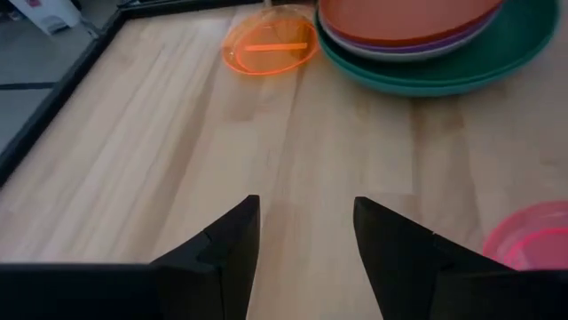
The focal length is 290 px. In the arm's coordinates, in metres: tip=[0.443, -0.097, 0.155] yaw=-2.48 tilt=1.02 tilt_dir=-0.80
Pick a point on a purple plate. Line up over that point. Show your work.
Purple plate: at (446, 41)
Where the gripper would land: (335, 303)
Gap right in the picture: about 0.139 m
Gap up in the picture: about 0.219 m
Picture right, in the arm's axes = (cos(yaw), sin(yaw)) = (cos(-2.48), sin(-2.48)) = (-0.789, -0.614)
Picture up, in the arm's axes = (-sin(yaw), cos(yaw)) = (0.614, -0.789)
Move = gap right * picture right + gap up * picture up = 0.139 * (-0.789, -0.614) + 0.219 * (0.614, -0.789) = (0.025, -0.258) m
Goal = tip + move = (0.443, -0.097) + (0.025, -0.258) = (0.468, -0.355) m
Length of the move = sqrt(0.025^2 + (-0.258)^2) = 0.259 m
Lined up already (within 0.02 m)? 0.259 >= 0.02, so no
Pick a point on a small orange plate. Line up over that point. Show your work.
Small orange plate: at (271, 44)
Where the gripper would land: (335, 303)
Gap right in the picture: about -0.056 m
Gap up in the picture: about 0.349 m
Picture right, in the arm's axes = (cos(yaw), sin(yaw)) = (cos(-2.48), sin(-2.48)) = (-0.789, -0.614)
Picture up, in the arm's axes = (-sin(yaw), cos(yaw)) = (0.614, -0.789)
Move = gap right * picture right + gap up * picture up = -0.056 * (-0.789, -0.614) + 0.349 * (0.614, -0.789) = (0.258, -0.241) m
Goal = tip + move = (0.443, -0.097) + (0.258, -0.241) = (0.701, -0.338) m
Length of the move = sqrt(0.258^2 + (-0.241)^2) = 0.353 m
Lined up already (within 0.02 m)? 0.353 >= 0.02, so no
